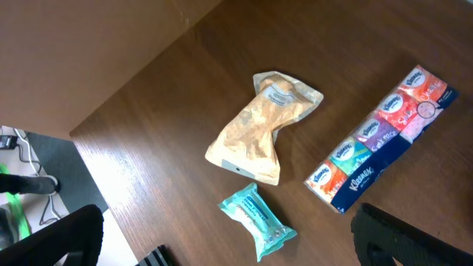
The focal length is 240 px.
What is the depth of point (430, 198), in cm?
38.6
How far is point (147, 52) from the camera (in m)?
0.549
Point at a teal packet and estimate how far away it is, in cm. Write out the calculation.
Position in the image: (245, 207)
Opposite edges: (238, 191), (278, 248)
Size in the image = √((278 − 238)² + (248 − 191)²) = 70 px
True size ≈ 11.4 cm
Depth = focal length × true size / size in the image = 240 × 11.4 / 70 = 39.1 cm
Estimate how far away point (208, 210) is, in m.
0.459
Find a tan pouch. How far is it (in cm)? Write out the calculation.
Position in the image: (240, 151)
Opposite edges: (239, 173), (290, 76)
Size in the image = √((290 − 239)² + (173 − 76)²) = 110 px
True size ≈ 21.4 cm
Depth = focal length × true size / size in the image = 240 × 21.4 / 110 = 46.7 cm
